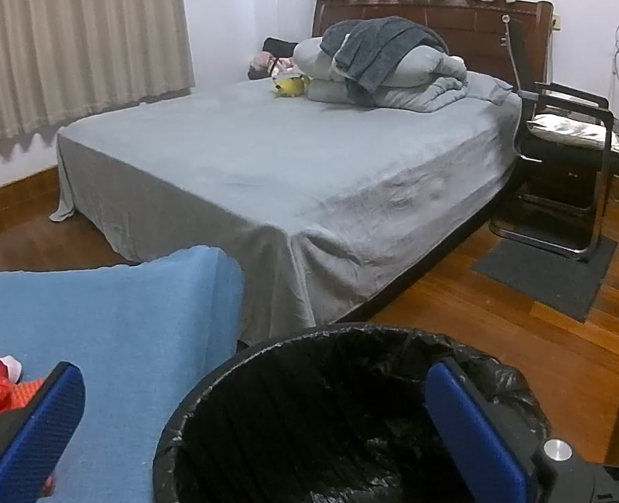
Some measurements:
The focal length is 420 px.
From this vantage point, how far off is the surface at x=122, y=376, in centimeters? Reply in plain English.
From the lens, the surface at x=122, y=376 is about 42.0 cm away.

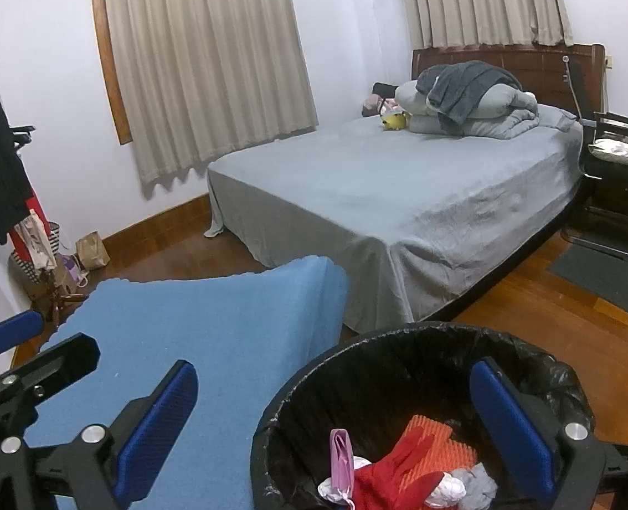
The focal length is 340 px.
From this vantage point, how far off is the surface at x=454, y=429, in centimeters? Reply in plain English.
From the lens, the surface at x=454, y=429 is about 39.7 cm away.

